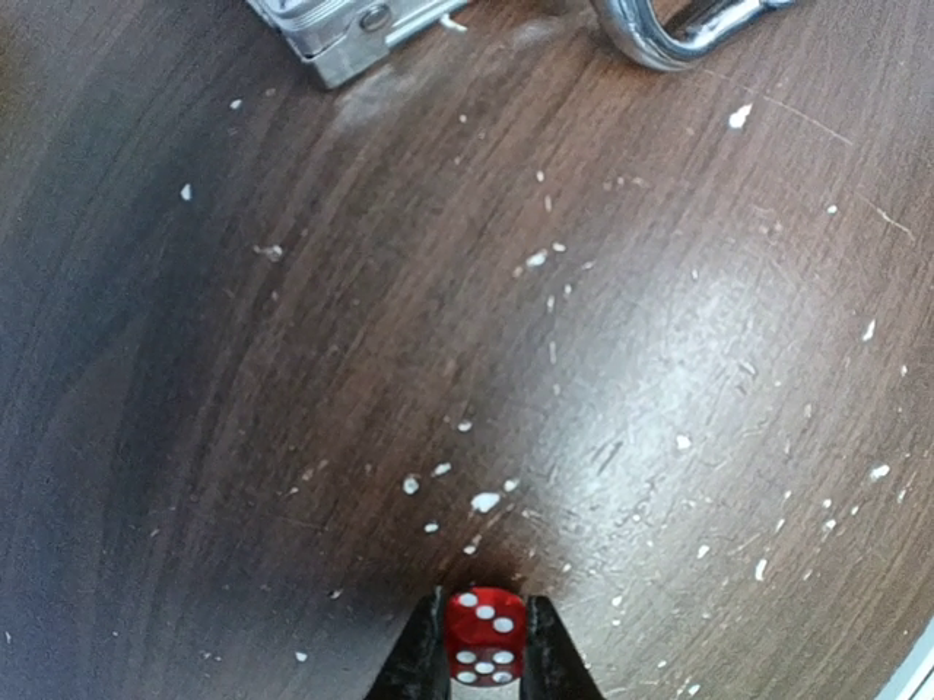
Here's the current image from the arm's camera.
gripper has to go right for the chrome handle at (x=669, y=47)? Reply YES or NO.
YES.

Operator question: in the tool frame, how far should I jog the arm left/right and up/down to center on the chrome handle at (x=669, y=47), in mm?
Right: 37 millimeters, up: 112 millimeters.

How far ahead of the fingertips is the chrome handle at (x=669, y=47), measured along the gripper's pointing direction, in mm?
36 millimeters.

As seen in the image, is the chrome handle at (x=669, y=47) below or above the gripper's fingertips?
Above.

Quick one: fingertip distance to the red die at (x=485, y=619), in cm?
0.9 centimeters.

